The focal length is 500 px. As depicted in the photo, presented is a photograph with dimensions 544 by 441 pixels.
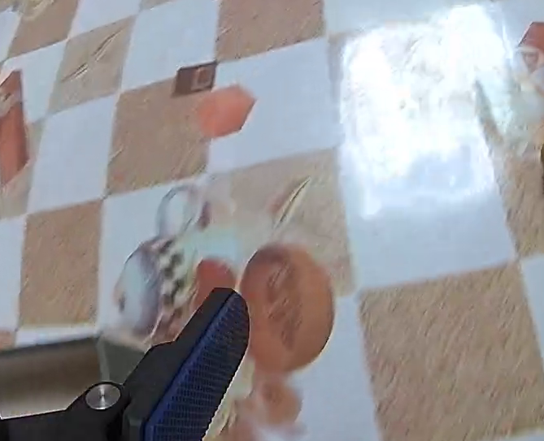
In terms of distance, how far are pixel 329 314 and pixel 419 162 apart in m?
0.074

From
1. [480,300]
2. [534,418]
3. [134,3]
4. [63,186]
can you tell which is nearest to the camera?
[534,418]

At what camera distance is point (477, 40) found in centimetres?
21.5

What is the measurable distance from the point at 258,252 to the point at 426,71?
0.371ft

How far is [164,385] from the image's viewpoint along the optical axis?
0.091 m

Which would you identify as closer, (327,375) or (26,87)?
(327,375)

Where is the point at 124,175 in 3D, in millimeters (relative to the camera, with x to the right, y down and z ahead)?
(-80, -22, 260)

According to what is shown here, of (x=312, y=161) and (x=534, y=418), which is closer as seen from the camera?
(x=534, y=418)

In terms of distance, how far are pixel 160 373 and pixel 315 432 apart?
0.108 m

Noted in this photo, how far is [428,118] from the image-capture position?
20.9 centimetres

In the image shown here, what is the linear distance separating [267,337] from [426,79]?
0.442ft

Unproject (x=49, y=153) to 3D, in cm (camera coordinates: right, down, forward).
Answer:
(-14.1, -3.6, 28.9)

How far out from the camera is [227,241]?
223mm

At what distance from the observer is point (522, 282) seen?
0.172 meters

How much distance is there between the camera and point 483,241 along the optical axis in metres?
0.183

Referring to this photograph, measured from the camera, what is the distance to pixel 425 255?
189 millimetres

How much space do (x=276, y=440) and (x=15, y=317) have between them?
16.4 centimetres

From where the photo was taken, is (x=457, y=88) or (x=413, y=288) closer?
(x=413, y=288)

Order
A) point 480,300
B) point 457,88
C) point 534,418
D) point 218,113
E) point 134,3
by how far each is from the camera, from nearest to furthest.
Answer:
1. point 534,418
2. point 480,300
3. point 457,88
4. point 218,113
5. point 134,3

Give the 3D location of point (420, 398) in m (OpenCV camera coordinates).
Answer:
(0.051, 0.067, 0.172)

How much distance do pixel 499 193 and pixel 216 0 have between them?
20.5 centimetres

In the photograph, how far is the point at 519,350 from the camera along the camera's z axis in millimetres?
164

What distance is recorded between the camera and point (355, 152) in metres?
0.216
